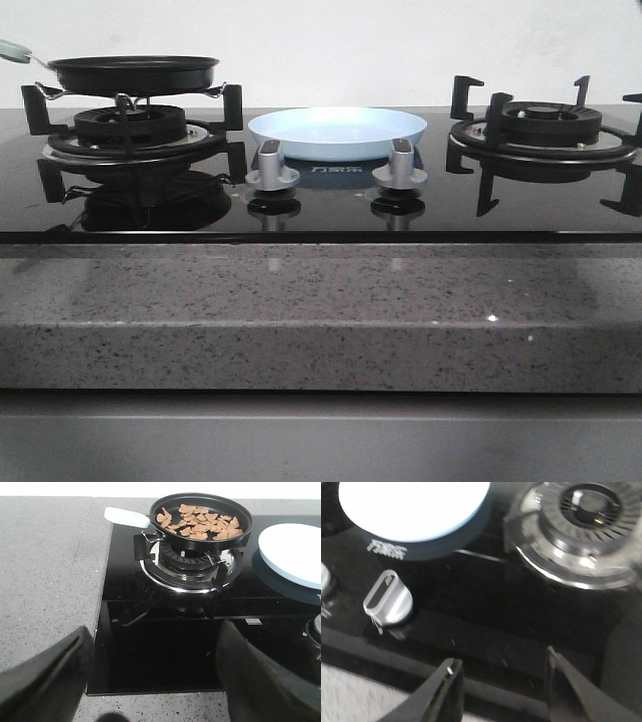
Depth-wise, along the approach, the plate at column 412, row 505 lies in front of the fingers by 10.6in.
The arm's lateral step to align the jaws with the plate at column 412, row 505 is 4.4in left.
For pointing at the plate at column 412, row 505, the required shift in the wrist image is up.
